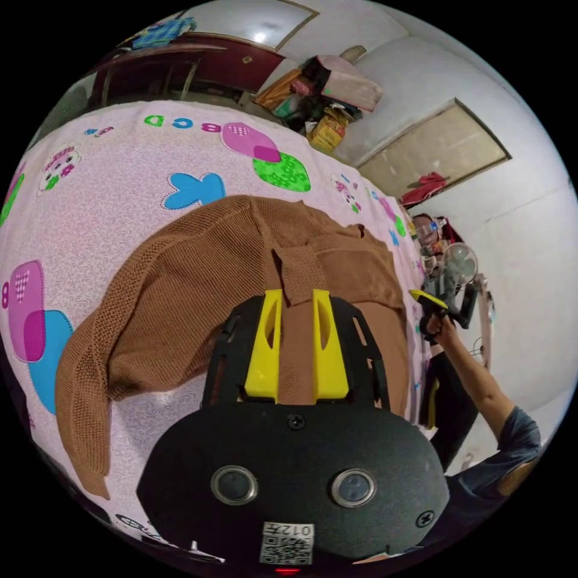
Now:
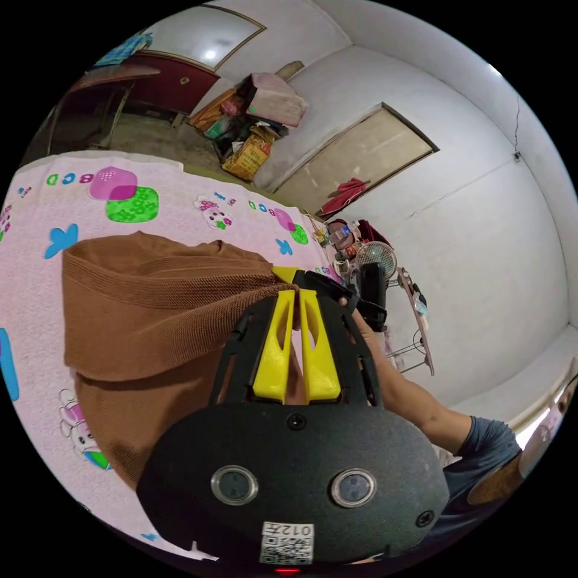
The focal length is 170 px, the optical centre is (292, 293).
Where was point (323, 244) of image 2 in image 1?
[413, 237]
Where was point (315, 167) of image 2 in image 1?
[393, 155]
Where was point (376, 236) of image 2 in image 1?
[455, 236]
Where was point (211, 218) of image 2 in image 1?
[347, 200]
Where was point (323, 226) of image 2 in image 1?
[410, 219]
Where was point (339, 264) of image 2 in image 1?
[424, 259]
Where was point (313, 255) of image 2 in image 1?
[409, 248]
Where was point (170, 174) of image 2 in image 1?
[304, 146]
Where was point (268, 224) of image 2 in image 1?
[381, 213]
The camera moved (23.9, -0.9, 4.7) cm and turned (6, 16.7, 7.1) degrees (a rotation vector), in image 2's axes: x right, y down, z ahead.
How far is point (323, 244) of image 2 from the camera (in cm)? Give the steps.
Same point in image 1: (413, 237)
Lens distortion: too large to triangulate
Estimated depth ~ 102.4 cm
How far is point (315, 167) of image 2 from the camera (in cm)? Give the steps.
Same point in image 1: (393, 155)
Lens distortion: too large to triangulate
Estimated depth ~ 175.0 cm
